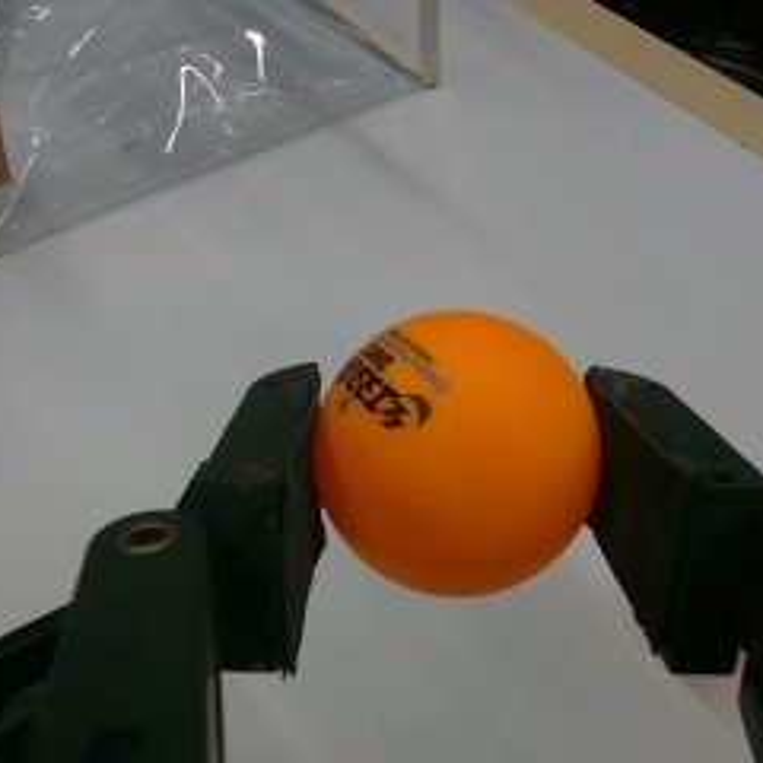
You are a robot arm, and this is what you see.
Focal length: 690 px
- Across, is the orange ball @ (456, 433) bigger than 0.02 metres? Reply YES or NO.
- YES.
